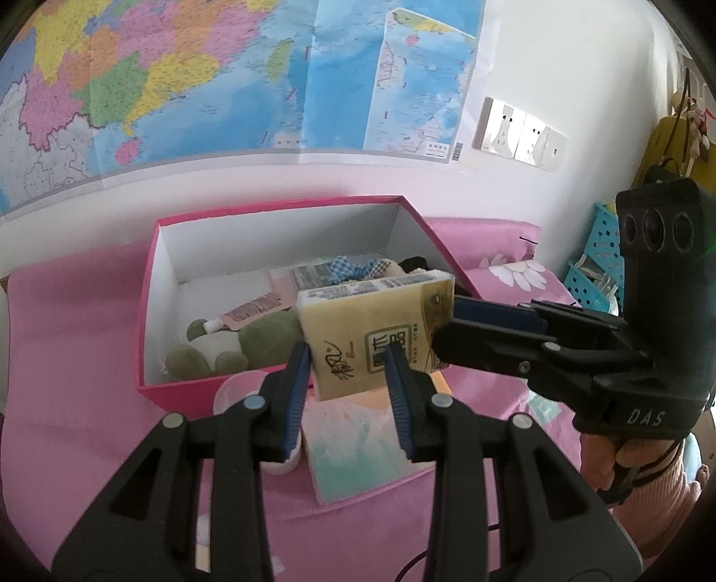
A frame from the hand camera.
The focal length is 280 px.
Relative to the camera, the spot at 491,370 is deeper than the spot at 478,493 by 0.05 m.
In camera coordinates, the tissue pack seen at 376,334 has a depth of 0.12 m.
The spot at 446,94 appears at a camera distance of 0.27 m.
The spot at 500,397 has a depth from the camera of 0.25 m.
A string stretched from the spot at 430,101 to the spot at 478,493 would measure 0.36 m.
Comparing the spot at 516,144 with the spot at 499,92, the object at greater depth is the spot at 516,144.
